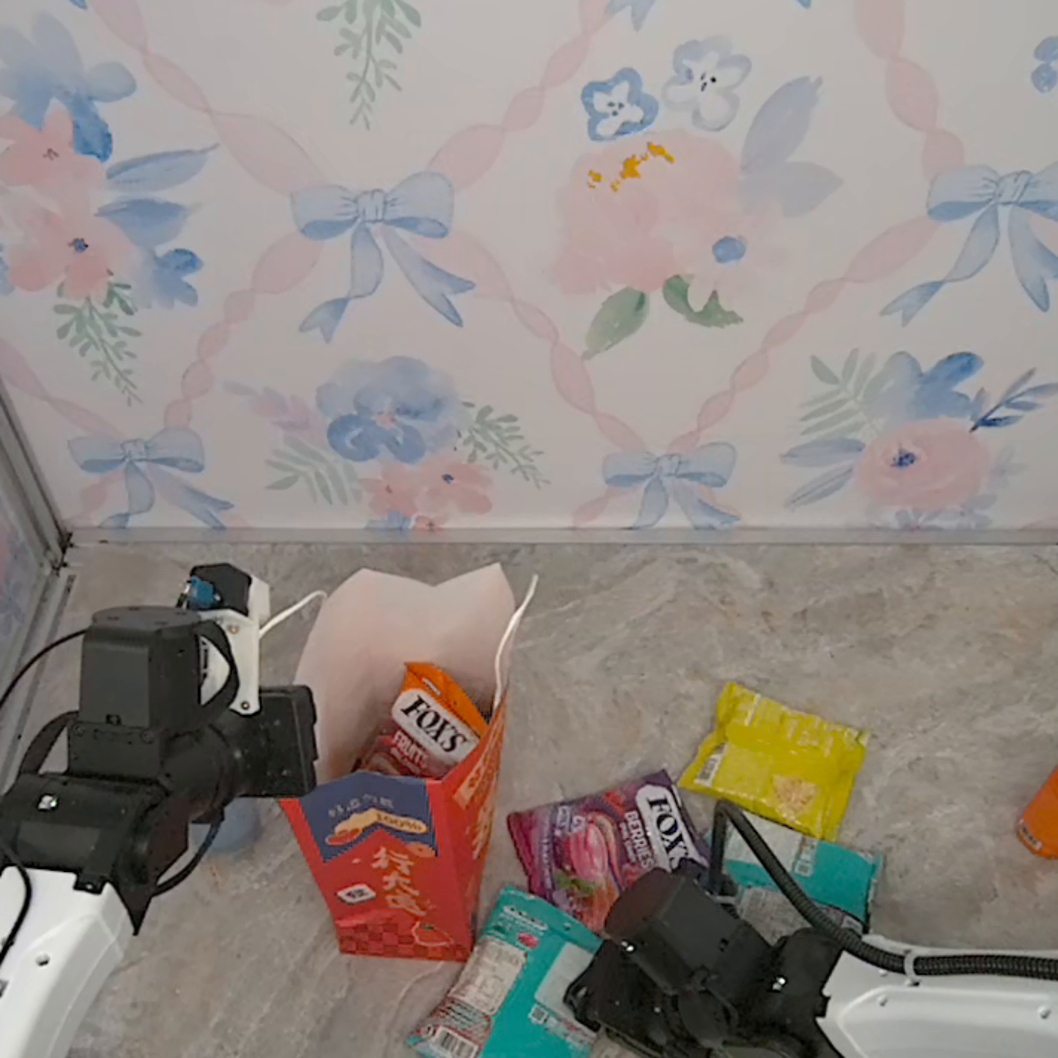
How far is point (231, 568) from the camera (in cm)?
68.9
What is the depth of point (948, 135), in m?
0.934
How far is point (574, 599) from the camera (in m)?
1.180
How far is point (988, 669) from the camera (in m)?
1.122
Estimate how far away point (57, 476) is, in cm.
120.7
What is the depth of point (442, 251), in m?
1.009
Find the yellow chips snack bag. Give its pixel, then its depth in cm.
(763, 758), 100.9 cm
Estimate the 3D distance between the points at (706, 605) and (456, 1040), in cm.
53.8
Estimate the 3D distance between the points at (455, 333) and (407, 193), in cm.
14.4
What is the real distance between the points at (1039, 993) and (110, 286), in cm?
94.9
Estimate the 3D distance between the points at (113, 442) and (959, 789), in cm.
92.0
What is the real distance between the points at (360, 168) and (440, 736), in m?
0.493
